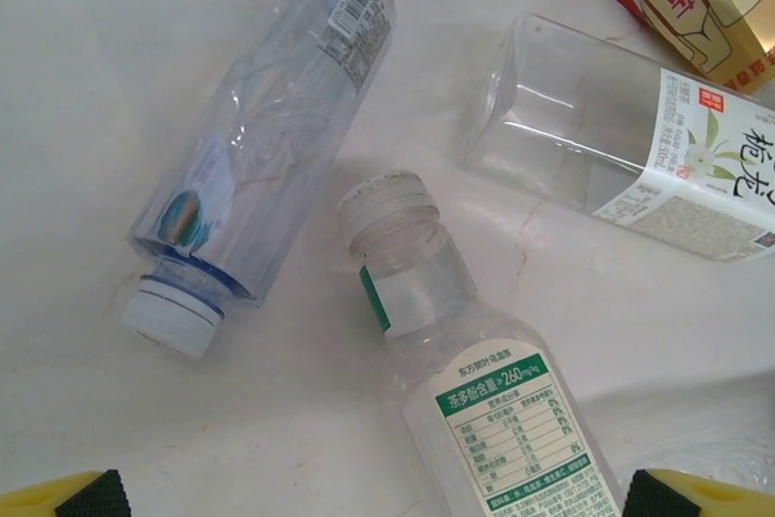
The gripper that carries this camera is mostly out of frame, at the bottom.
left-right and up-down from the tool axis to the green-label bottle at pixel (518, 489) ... right 45 mm, down 45 mm
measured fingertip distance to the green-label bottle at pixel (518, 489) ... 79 mm
